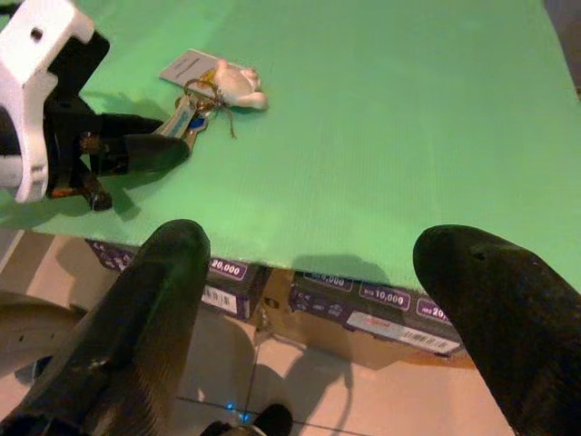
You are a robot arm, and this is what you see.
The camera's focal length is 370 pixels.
Of the spot at column 168, row 395 and the spot at column 477, row 200, the one with the larger depth is the spot at column 477, row 200.
The distance from the camera to the spot at column 347, row 179 is 280 mm.
Between the spot at column 126, row 35 and the spot at column 355, row 187, the nearer to the camera turns out to be the spot at column 355, row 187.
The distance between the lens and the spot at column 367, row 69 is 342 mm.
From the viewpoint of this photo, the spot at column 323, row 405 is 679 mm away.
The distance separating the spot at column 367, row 69 and the spot at column 126, row 35 is roughly 236 mm.
